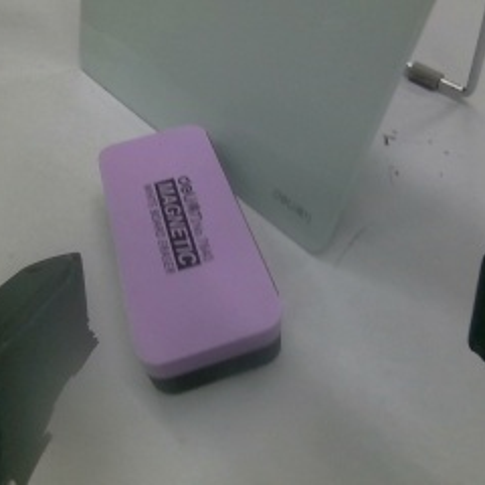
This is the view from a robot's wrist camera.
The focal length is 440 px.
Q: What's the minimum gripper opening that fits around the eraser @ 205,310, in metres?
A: Approximately 0.049 m
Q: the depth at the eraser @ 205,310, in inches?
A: Approximately 5.7 in
